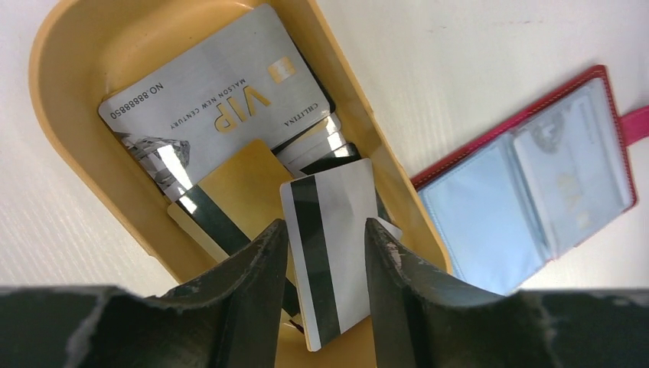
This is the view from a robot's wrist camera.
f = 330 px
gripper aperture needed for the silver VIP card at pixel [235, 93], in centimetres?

Around 4.5 centimetres.

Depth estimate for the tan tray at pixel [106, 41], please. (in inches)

Around 5.1 inches.

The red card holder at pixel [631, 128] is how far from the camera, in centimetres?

Around 20.9 centimetres.

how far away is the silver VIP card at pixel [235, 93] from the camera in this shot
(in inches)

Around 5.7 inches.

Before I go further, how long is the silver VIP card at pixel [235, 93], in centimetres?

Around 8.2 centimetres.

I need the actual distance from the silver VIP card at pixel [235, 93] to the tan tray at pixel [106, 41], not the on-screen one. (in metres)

Around 0.052 metres.

